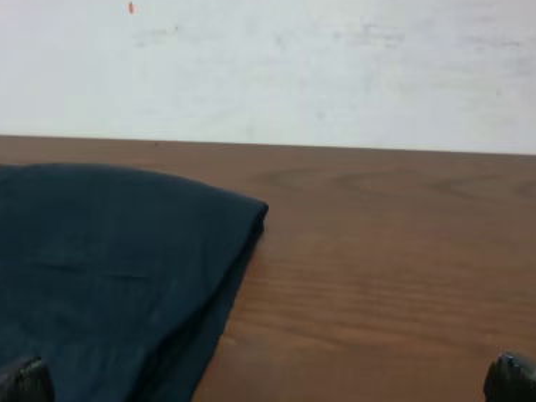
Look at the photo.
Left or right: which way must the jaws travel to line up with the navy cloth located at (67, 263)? left
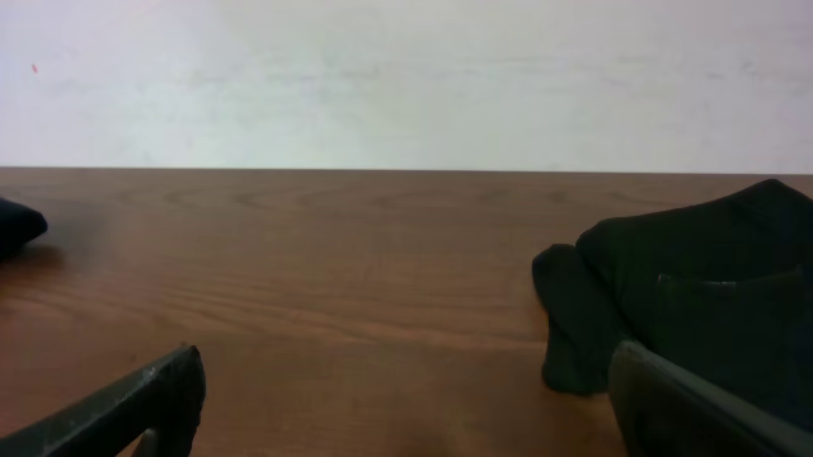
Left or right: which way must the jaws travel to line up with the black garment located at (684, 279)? right
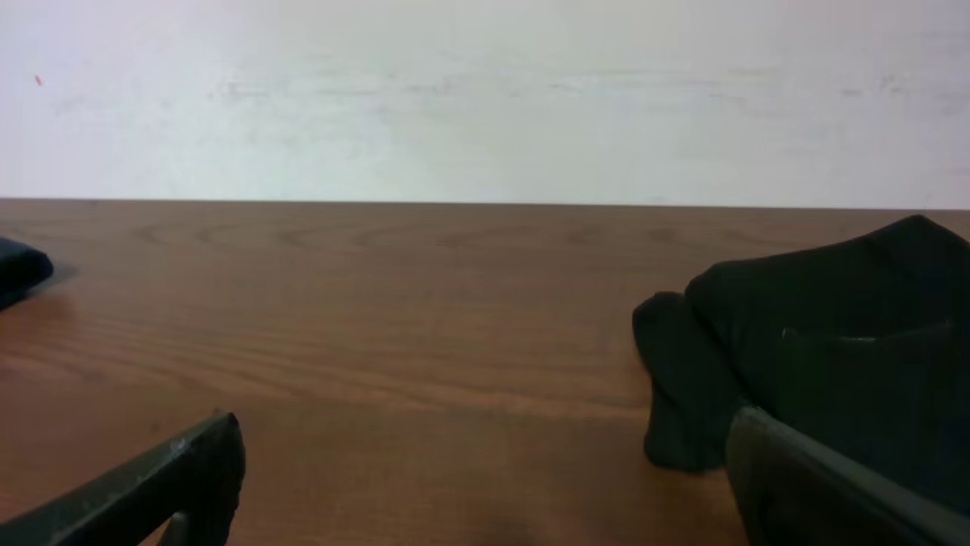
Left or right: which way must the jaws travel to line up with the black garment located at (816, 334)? right
